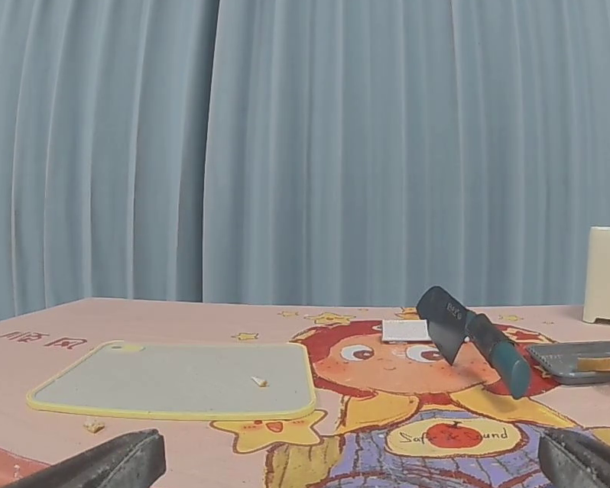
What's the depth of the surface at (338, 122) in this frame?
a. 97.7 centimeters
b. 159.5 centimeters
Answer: a
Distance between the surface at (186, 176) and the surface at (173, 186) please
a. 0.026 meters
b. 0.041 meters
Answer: b
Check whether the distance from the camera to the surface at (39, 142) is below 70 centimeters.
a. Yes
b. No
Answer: b
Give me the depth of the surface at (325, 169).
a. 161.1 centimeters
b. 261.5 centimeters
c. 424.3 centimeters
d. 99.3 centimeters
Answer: d
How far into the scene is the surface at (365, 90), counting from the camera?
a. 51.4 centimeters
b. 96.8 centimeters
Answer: b
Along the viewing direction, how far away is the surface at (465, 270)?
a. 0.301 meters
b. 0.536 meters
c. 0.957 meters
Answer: c
